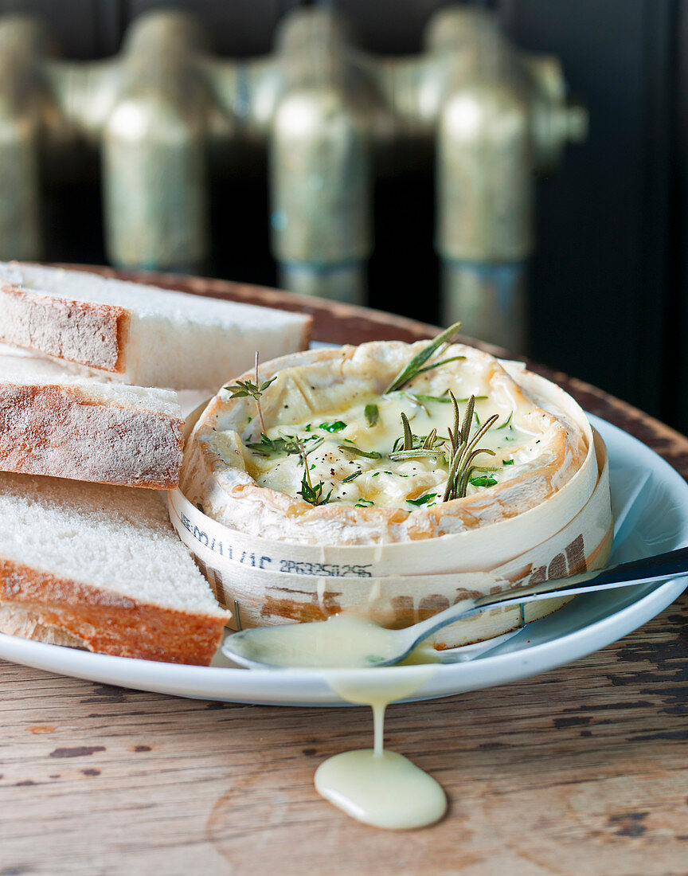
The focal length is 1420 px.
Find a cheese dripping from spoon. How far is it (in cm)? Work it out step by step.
Position in the image: (377, 768)
Edge pixels: (369, 671), (388, 829)
Apparent span = sqrt((388 - 369)^2 + (829 - 671)^2) = 159 px
Real span ≈ 3.6 cm
Distance from the camera = focal length * real span / apparent span = 1420 * 3.6 / 159 = 32.2 cm
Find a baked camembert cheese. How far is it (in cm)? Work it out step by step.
Position in the image: (382, 446)
Edge pixels: (185, 460), (585, 432)
Apparent span = sqrt((585 - 185)^2 + (460 - 432)^2) = 401 px
Real span ≈ 11.0 cm
Distance from the camera = focal length * real span / apparent span = 1420 * 11.0 / 401 = 39.0 cm
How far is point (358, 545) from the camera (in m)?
0.349
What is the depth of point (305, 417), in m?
0.415
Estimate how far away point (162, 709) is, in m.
0.349
